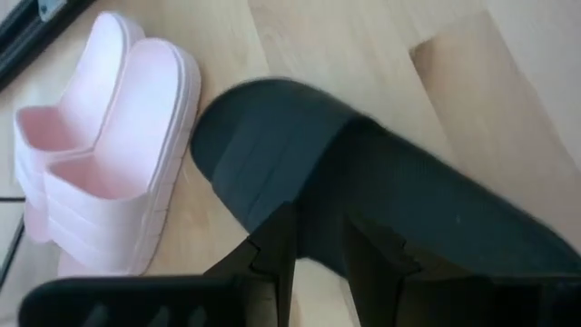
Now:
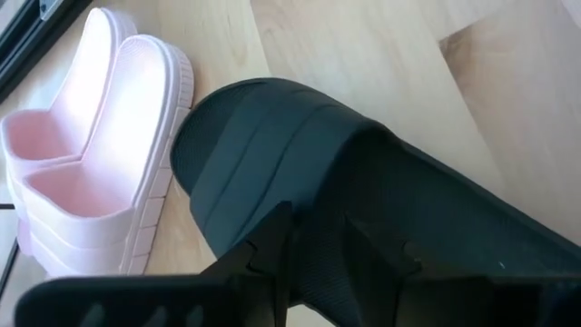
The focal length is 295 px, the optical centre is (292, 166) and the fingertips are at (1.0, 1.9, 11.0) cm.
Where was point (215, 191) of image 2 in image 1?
[232, 177]
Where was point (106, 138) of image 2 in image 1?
[118, 132]
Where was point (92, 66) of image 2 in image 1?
[102, 67]
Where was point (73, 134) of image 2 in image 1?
[84, 129]
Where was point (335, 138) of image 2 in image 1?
[328, 129]
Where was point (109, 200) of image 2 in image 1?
[124, 186]
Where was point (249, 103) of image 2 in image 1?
[260, 101]
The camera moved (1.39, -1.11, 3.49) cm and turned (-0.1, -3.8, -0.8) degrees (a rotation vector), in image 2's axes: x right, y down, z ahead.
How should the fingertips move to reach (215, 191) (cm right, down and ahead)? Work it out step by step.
Same point in image 1: (232, 177)
Lens distortion: small
With the camera's turn undone = (232, 177) rotated by (0.1, 3.8, 0.8) degrees = (252, 176)
Disparity in x = 252 − 215 = 37 px
Pixels from centre = 252 − 292 = -40 px
Depth = (focal length × move right − pixels from centre × move ahead) / disparity = (295 × 1.39 − (-40) × 3.49) / 37 = (410.05 − (-139.6)) / 37 = 549.65 / 37 = 14.9 cm
Right of the camera = (x − centre x) × depth / focal length = (215 − 292) × 14.9 / 295 = -3.9 cm
Down from the camera = (y − centre y) × depth / focal length = (191 − 166) × 14.9 / 295 = 1.3 cm
From the fingertips = (right, down, depth) − fingertips = (-3.9, 1.3, 14.9) − (1.0, 1.9, 11.0) = (-4.9, -0.6, 3.9) cm
If I closed now, would that point be between the fingertips? no
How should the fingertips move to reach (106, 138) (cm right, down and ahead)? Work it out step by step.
Same point in image 1: (118, 132)
Lens distortion: small
With the camera's turn undone = (118, 132) rotated by (0.1, 3.8, 0.8) degrees = (144, 130)
Disparity in x = 144 − 106 = 38 px
Pixels from centre = 144 − 292 = -148 px
Depth = (focal length × move right − pixels from centre × move ahead) / disparity = (295 × 1.39 − (-148) × 3.49) / 38 = (410.05 − (-516.52)) / 38 = 926.57 / 38 = 24.4 cm
Right of the camera ≈ -15.6 cm
Down from the camera ≈ -2.3 cm
From the fingertips = (right, down, depth) − fingertips = (-15.6, -2.3, 24.4) − (1.0, 1.9, 11.0) = (-16.6, -4.2, 13.4) cm
If I closed now, would that point be between the fingertips? no
